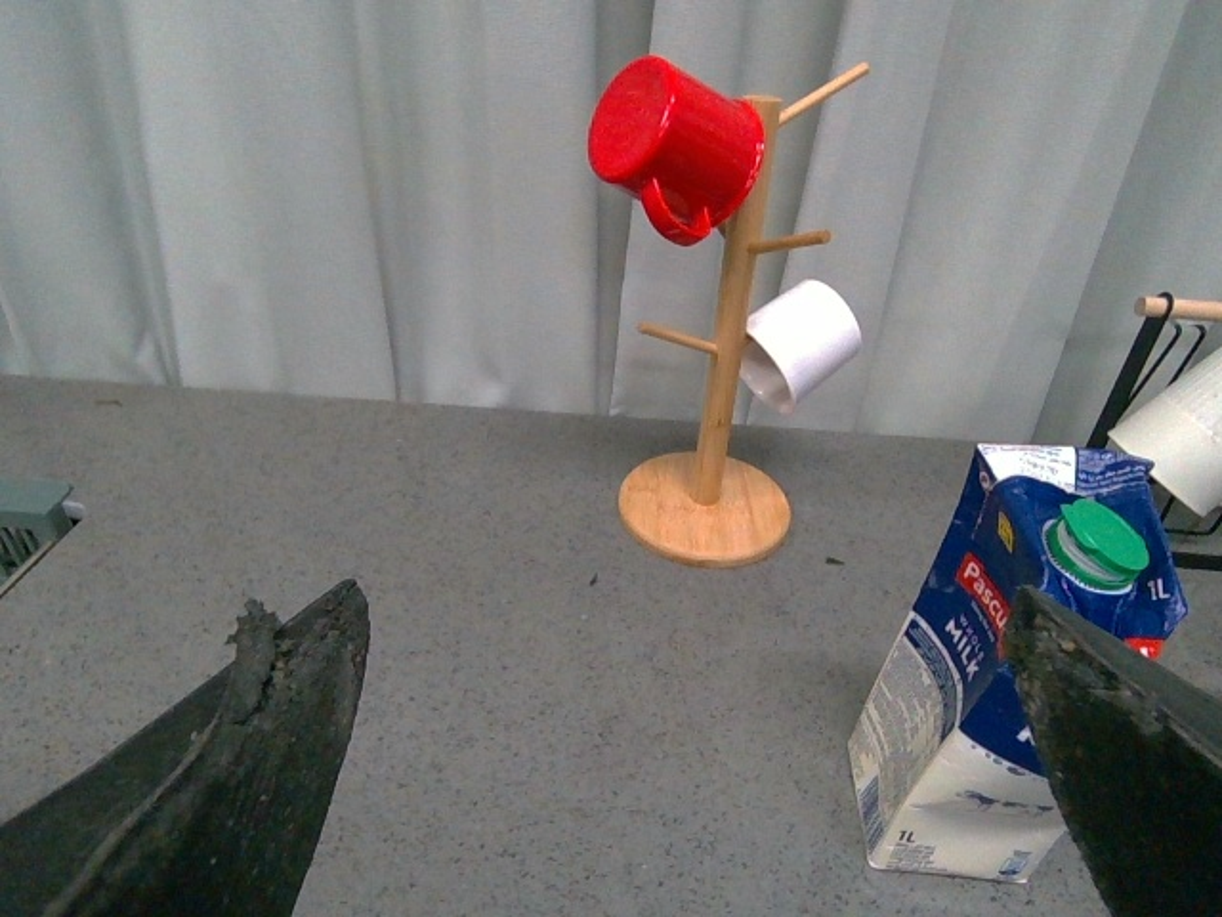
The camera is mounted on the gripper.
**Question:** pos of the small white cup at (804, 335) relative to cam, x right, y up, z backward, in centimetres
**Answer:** (12.8, 8.8, -50.0)

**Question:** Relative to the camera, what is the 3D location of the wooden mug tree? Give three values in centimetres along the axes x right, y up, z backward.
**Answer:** (6.9, -2.8, -57.6)

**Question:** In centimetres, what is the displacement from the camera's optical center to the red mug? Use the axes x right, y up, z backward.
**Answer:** (3.5, 16.2, -37.9)

